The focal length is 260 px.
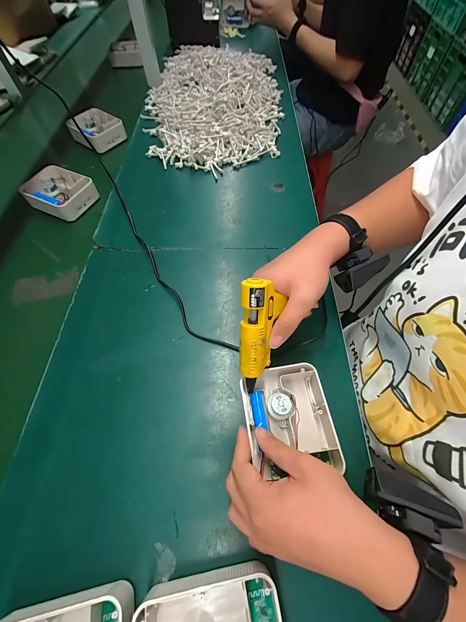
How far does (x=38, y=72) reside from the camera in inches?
37.41

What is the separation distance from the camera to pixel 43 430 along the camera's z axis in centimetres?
33.7

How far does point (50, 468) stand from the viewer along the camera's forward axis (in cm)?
31.8

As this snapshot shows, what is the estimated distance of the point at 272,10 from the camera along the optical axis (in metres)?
0.85

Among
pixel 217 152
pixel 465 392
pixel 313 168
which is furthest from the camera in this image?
pixel 313 168

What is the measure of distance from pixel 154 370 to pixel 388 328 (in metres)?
0.31

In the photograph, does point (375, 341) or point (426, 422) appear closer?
point (426, 422)

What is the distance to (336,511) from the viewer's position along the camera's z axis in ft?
0.70

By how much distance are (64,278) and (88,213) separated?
0.558 ft

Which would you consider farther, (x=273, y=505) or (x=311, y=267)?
(x=311, y=267)

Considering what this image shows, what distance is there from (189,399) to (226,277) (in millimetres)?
212

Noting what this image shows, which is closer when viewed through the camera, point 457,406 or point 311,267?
point 457,406

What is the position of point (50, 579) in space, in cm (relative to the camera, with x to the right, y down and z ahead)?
(-18.5, 27.1, 26.3)

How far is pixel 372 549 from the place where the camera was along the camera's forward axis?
0.652ft

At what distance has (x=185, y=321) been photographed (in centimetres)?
41.0

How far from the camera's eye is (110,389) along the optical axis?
14.19 inches

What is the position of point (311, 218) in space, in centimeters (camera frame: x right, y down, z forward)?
(17.1, -20.1, 56.8)

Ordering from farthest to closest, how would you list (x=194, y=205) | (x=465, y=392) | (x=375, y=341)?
(x=194, y=205)
(x=375, y=341)
(x=465, y=392)

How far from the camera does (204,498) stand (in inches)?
11.85

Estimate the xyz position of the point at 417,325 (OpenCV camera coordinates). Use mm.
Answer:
(184, 14, 260)

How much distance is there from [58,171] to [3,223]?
0.519 feet

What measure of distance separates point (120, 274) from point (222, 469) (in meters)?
0.35

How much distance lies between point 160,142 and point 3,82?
0.60m
